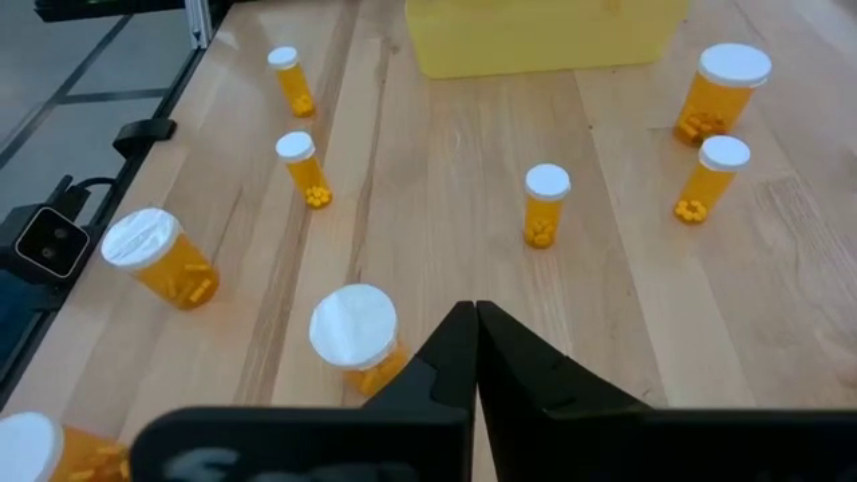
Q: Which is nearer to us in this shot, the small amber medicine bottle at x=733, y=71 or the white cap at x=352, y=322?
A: The white cap
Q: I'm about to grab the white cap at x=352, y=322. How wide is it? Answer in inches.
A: Approximately 1.7in
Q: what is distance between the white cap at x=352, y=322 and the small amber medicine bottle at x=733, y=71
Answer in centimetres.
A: Approximately 30.6cm
